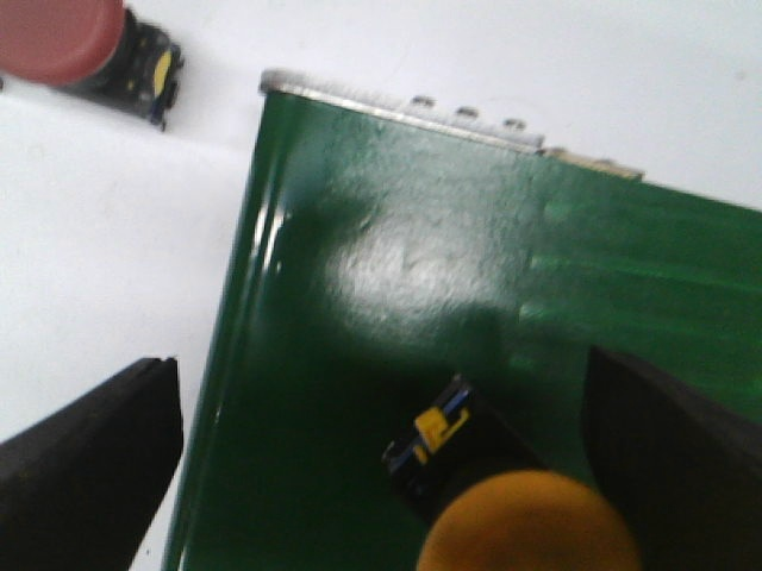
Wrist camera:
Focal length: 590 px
Q: if the hand moves 8 centimetres straight ahead, does it still fall short of the red button
A: Yes
B: No
A: B
Q: Sideways and up-down adjustment to point the claw at the red button?
A: right by 8.0 centimetres, up by 7.1 centimetres
B: left by 8.0 centimetres, down by 7.1 centimetres
C: left by 8.0 centimetres, up by 7.1 centimetres
D: right by 8.0 centimetres, down by 7.1 centimetres
A: C
